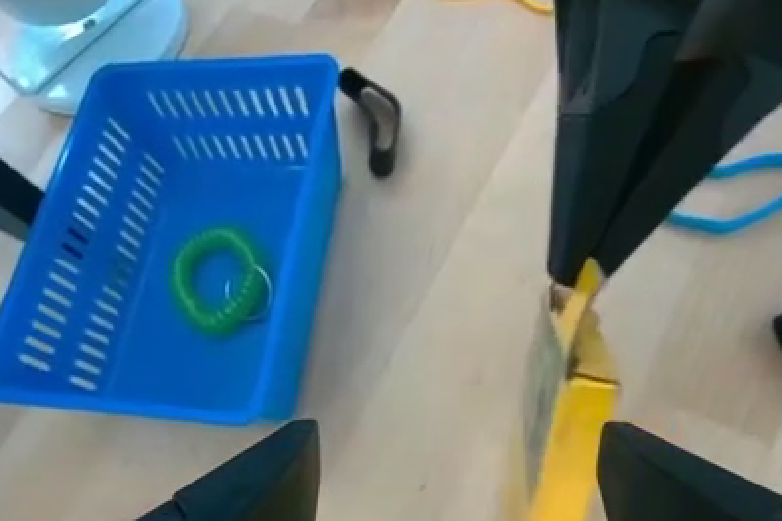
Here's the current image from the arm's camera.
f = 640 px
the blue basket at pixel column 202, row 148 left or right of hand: Left.
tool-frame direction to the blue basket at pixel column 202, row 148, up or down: Up.
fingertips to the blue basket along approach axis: 223 mm.
